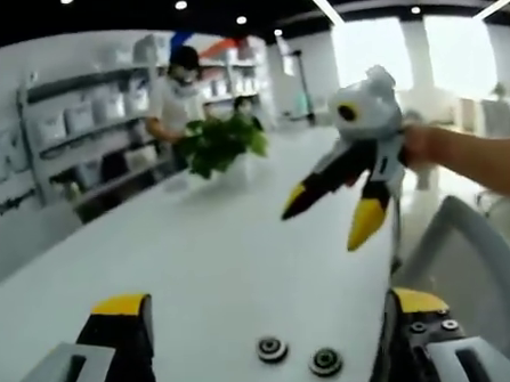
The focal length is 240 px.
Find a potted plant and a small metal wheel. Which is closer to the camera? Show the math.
Potted plant: at (217, 144), depth ≈ 86.9 cm
Small metal wheel: at (326, 363), depth ≈ 23.4 cm
Comparison: 23.4 < 86.9
Closer to the camera: small metal wheel
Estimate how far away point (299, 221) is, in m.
0.62
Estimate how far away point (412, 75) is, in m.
3.83
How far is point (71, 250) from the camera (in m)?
0.68
